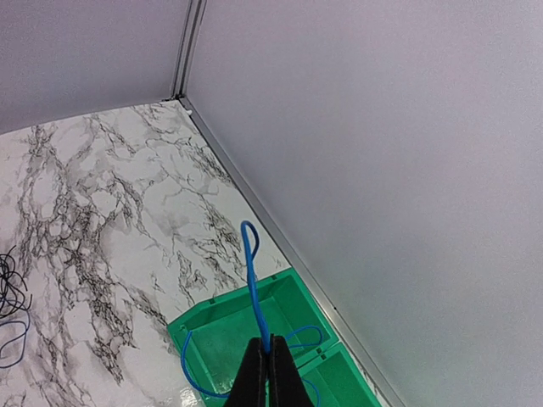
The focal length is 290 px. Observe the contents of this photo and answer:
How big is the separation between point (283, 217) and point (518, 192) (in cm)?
38.1

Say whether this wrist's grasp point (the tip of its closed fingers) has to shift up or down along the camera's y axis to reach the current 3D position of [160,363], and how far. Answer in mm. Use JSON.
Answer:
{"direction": "down", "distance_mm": 157}

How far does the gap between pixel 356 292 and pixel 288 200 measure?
0.191 metres

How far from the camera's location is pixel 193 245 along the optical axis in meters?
0.453

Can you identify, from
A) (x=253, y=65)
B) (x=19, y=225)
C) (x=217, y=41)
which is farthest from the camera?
(x=217, y=41)

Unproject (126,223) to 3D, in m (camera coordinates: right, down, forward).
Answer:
(-0.221, 0.036, 0.435)

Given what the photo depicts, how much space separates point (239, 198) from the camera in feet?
1.794

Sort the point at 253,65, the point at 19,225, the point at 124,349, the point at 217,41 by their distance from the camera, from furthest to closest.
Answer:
the point at 217,41
the point at 253,65
the point at 19,225
the point at 124,349

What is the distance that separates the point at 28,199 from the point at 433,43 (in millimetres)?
624

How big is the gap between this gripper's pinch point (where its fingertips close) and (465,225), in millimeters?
279

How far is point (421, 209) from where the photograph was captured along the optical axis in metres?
0.308

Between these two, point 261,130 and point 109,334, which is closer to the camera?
point 109,334

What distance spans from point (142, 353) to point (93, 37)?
615 millimetres

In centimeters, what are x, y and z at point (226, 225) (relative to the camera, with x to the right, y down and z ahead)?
(-6.5, 4.2, 49.9)

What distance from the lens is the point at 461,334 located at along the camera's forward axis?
286mm

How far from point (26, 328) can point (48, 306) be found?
0.047 m

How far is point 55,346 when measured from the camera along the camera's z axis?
280 mm

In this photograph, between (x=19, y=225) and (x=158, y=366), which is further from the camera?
(x=19, y=225)

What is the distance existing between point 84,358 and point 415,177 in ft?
1.519

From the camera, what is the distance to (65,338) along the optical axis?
0.292 meters

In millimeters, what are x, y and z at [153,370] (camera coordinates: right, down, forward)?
(-141, 216, 313)

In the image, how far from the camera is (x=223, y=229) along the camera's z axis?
492 millimetres

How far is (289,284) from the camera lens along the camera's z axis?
388mm

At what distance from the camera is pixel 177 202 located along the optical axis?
49.7 centimetres

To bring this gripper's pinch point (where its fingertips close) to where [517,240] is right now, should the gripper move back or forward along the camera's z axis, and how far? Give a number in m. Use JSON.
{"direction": "forward", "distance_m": 0.125}

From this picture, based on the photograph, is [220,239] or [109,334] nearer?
[109,334]

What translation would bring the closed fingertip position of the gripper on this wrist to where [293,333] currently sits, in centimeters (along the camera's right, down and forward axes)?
(4.1, 14.2, 30.5)
